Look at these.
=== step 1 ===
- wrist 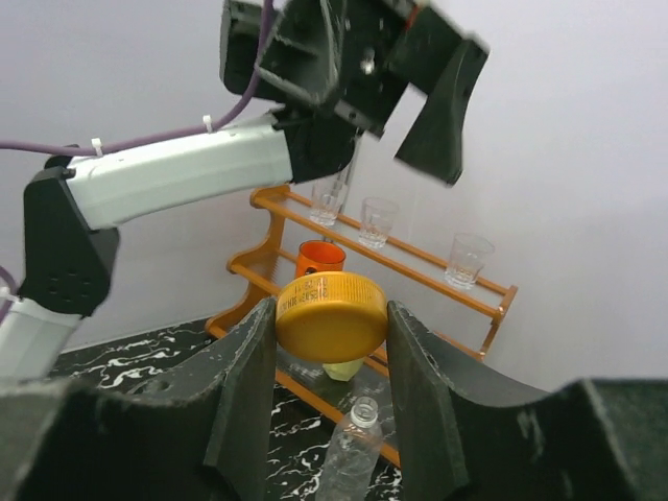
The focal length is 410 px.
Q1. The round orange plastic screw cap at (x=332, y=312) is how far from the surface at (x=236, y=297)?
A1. 36.1in.

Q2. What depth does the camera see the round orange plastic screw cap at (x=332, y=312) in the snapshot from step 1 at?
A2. 4.9in.

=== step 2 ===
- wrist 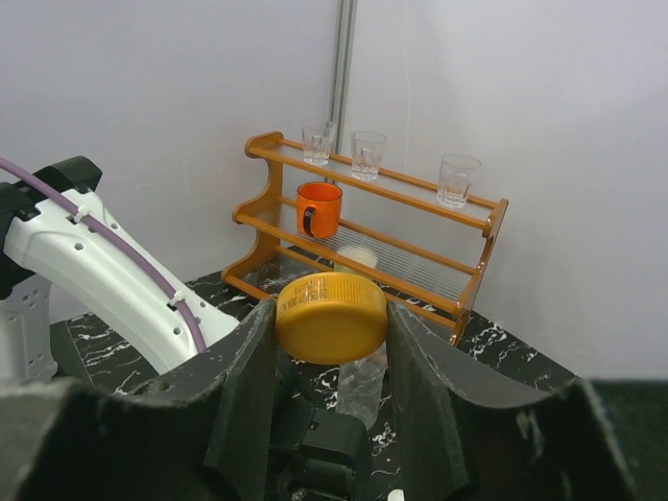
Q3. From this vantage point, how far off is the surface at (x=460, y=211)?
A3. 26.0in.

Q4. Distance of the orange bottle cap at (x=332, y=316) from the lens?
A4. 4.9in.

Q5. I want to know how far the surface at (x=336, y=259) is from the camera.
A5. 29.2in.

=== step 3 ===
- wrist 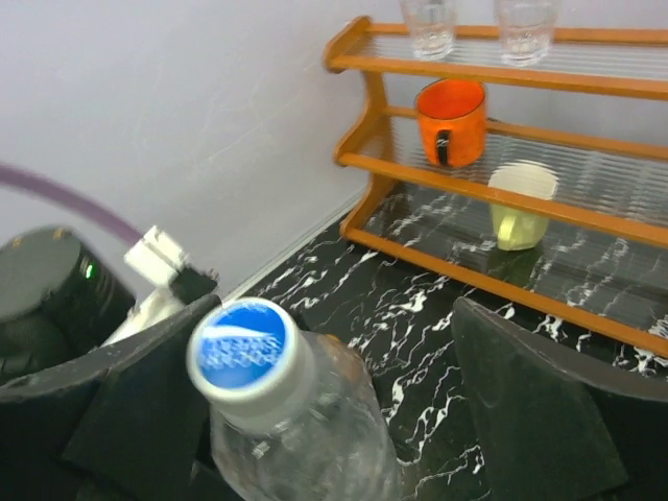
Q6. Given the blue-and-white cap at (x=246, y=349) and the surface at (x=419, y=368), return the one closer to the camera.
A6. The blue-and-white cap at (x=246, y=349).

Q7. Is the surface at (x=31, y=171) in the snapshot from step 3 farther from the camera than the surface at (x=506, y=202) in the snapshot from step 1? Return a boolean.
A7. False

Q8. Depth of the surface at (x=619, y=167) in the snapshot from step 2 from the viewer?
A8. 24.5in.

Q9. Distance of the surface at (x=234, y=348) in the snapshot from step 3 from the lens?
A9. 3.9in.

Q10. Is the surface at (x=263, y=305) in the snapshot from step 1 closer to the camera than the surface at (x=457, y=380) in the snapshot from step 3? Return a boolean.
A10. True

